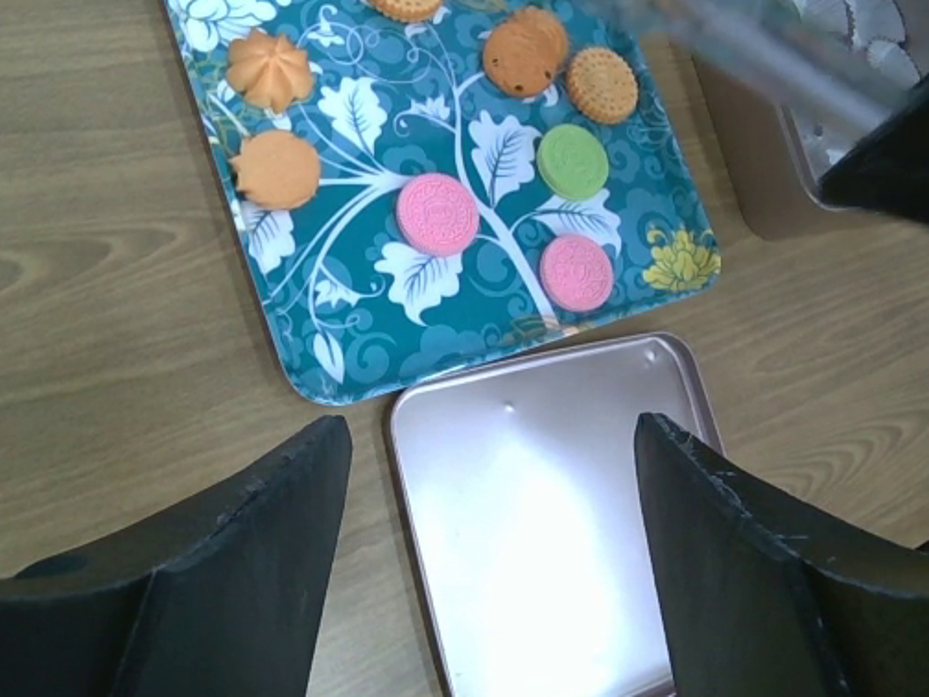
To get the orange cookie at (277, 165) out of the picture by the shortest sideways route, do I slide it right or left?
Left
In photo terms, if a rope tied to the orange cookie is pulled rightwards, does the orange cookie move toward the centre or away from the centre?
Toward the centre
